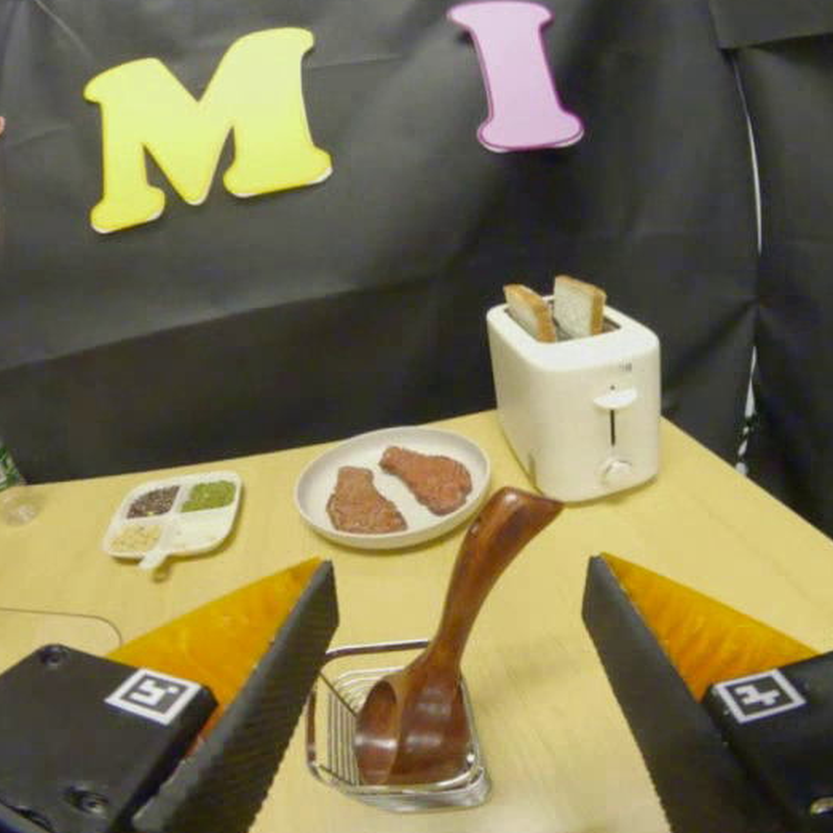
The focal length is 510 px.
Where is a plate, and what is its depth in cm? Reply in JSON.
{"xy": [428, 441], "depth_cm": 59.2}
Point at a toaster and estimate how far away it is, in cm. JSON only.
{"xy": [576, 385], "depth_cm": 41.0}
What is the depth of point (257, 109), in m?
0.611
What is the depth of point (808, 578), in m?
0.302
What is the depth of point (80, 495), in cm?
54.8
